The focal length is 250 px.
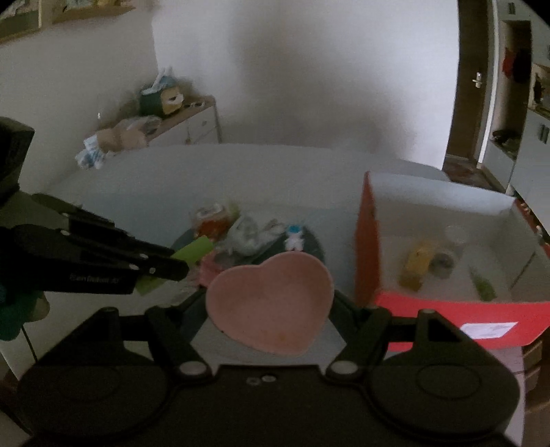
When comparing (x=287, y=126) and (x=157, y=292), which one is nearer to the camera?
(x=157, y=292)

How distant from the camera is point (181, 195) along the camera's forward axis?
1.736 feet

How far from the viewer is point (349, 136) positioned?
1.22 meters

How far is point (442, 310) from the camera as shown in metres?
0.17

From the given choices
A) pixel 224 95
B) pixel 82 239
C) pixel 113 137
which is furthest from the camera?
pixel 224 95

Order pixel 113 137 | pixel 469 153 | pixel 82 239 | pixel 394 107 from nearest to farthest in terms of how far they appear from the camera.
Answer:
pixel 82 239 < pixel 113 137 < pixel 394 107 < pixel 469 153

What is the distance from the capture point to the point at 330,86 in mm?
1074

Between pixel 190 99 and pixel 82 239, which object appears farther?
pixel 190 99

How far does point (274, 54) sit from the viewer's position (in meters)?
1.03

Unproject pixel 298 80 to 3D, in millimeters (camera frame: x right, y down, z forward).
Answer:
(146, -757, 1098)

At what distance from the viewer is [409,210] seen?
1.128ft

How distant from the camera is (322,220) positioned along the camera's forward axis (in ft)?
1.40

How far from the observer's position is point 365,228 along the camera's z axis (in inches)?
11.79

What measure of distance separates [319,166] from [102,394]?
1.957 feet

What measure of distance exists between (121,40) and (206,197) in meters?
1.10

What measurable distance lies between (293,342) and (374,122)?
1296mm

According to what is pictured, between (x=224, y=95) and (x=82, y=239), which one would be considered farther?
(x=224, y=95)

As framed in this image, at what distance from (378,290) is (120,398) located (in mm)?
184

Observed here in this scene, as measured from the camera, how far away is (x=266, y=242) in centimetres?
39.4

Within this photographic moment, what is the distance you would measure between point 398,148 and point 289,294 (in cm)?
132.7

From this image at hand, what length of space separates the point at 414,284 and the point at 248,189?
14.29 inches

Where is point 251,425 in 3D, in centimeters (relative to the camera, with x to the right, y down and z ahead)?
(-0.3, 3.6, 3.8)

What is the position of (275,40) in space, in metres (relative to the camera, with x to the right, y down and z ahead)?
(0.033, -0.936, 0.978)
